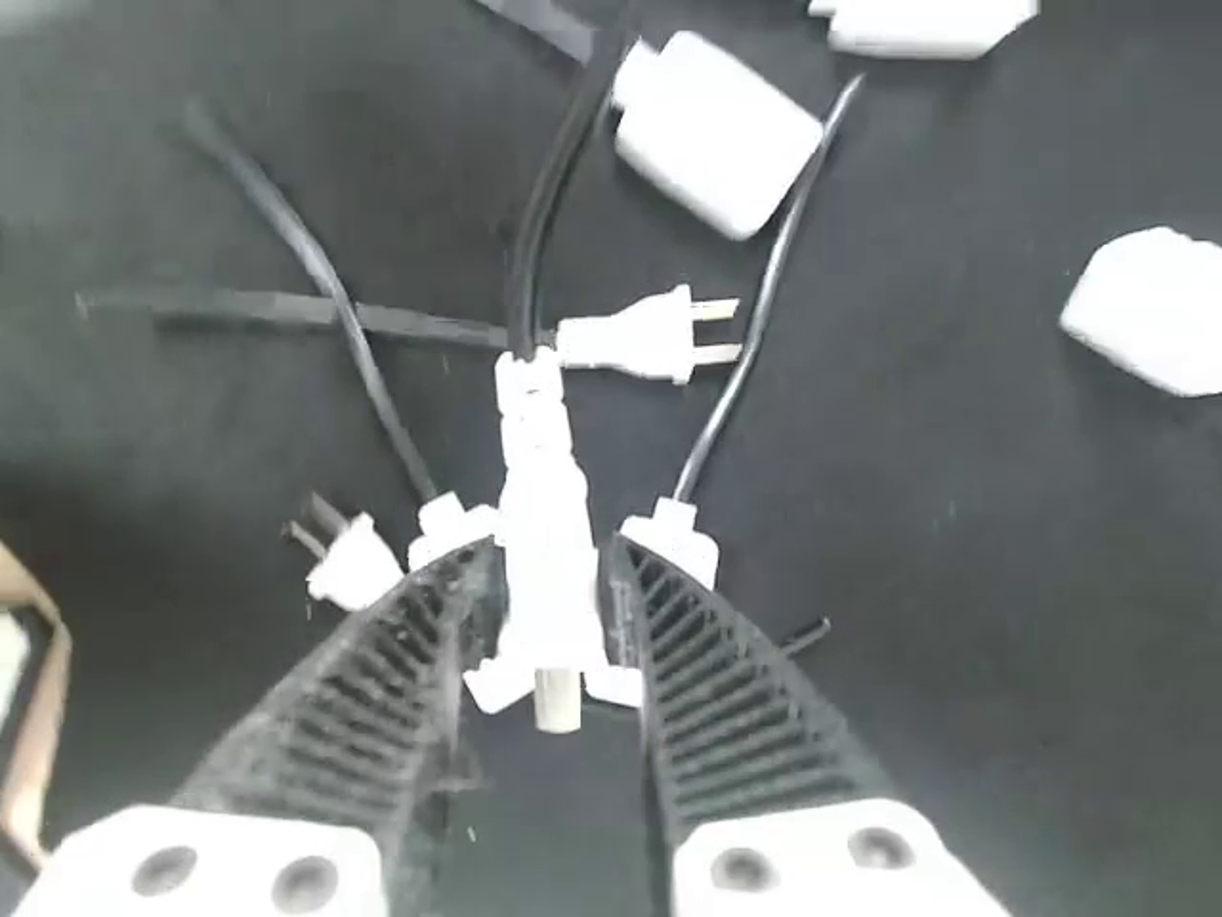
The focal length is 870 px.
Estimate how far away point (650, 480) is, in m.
0.262
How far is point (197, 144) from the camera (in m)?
0.248
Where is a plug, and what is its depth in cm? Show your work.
Location: (646, 342)
Endpoints: (639, 301), (662, 378)
Span in the image = sqrt((662 - 639)**2 + (378 - 301)**2) = 80 px
True span ~ 2.3 cm
Depth = focal length * true span / span in the image = 870 * 2.3 / 80 = 25.0 cm
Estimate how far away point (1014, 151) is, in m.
0.268
